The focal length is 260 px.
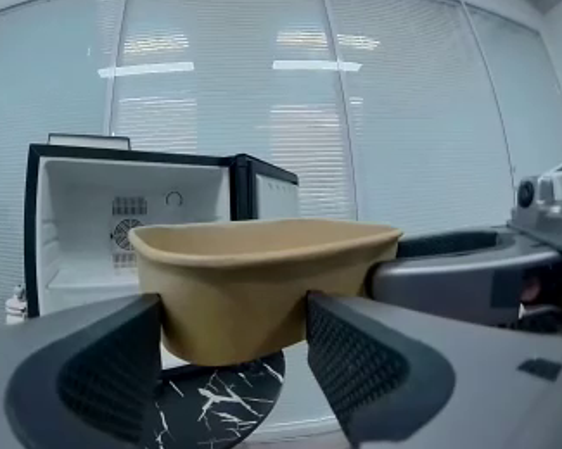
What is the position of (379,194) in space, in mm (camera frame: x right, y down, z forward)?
(438, -124, 1149)

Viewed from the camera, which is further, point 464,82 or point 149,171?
point 464,82

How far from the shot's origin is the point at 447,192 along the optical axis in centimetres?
122.4

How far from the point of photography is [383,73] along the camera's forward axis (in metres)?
1.14

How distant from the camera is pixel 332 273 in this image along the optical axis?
0.11 m

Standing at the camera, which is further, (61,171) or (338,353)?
(61,171)

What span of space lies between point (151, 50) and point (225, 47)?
1.178 feet

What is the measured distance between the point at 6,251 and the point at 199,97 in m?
1.19

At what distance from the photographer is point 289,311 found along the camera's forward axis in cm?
10.3

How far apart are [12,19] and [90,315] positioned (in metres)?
2.02

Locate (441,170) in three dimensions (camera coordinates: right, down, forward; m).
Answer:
(0.803, -0.239, 1.215)

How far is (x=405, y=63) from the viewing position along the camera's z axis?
1166mm

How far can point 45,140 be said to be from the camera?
846mm

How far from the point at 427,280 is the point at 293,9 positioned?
1.44 m

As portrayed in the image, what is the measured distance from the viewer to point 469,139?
1.25 meters

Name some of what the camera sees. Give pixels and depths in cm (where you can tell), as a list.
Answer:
- container (260, 282): 9.1 cm
- small fridge (130, 233)

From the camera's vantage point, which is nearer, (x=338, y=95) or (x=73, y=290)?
(x=73, y=290)

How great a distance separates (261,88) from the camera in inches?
40.74
